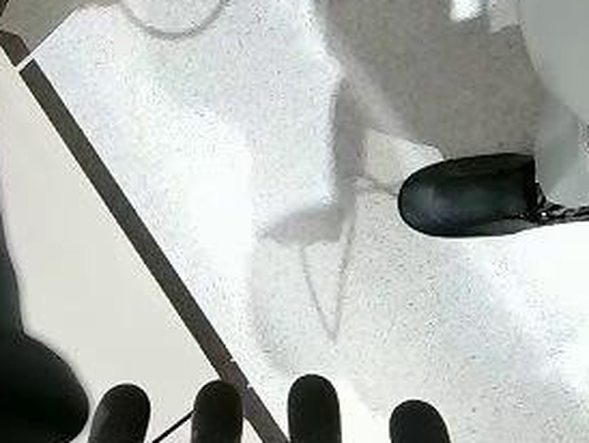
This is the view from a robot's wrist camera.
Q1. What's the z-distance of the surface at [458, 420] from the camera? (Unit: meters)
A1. around 0.600 m

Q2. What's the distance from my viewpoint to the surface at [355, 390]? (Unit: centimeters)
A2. around 61.8 cm

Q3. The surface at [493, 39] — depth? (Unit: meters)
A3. around 0.595 m

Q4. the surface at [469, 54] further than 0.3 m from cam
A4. yes

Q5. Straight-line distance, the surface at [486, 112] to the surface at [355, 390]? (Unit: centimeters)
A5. around 26.6 cm

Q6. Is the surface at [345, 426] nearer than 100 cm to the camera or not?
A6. yes

